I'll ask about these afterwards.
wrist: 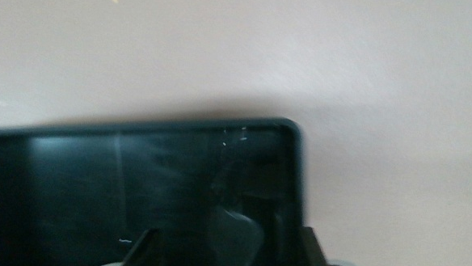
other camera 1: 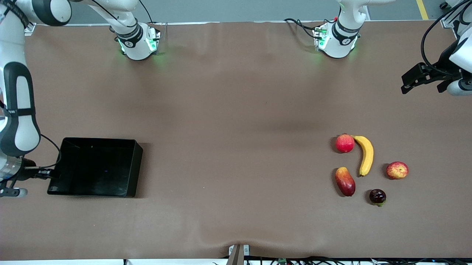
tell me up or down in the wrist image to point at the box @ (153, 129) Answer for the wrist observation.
up
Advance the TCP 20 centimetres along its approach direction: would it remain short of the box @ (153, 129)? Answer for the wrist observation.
nope
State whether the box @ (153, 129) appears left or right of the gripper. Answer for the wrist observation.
left
